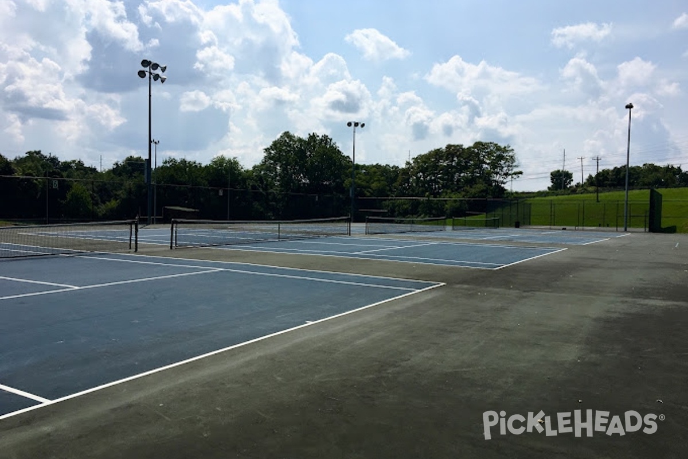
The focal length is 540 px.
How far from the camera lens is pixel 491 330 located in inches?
325

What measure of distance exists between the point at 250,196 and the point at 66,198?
1770 centimetres

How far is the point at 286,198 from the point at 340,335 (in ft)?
161

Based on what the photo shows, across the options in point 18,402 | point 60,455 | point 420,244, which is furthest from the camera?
point 420,244

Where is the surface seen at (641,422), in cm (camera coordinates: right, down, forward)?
(262, 170, 473)

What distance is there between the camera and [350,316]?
9172 millimetres

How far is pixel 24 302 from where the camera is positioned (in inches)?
387

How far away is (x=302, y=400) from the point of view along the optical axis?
5.16 metres

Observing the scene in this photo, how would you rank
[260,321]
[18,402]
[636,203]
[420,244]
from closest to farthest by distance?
1. [18,402]
2. [260,321]
3. [420,244]
4. [636,203]

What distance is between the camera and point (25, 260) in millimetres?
17062

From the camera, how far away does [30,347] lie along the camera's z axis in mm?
6832

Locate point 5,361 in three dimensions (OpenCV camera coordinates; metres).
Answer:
(-3.95, 1.54, 6.28)

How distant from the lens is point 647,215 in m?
71.8

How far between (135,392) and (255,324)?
3196 mm

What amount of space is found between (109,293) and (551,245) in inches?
953

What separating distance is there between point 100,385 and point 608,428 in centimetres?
484

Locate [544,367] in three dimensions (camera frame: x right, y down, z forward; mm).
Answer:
(2359, 1619, 6312)

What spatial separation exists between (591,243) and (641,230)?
28.9m

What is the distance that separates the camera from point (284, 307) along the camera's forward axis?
9.84 meters

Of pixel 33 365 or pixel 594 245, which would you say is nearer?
pixel 33 365

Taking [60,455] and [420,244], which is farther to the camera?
[420,244]

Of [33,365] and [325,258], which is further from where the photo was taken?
[325,258]

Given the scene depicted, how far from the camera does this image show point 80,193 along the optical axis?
4097 centimetres
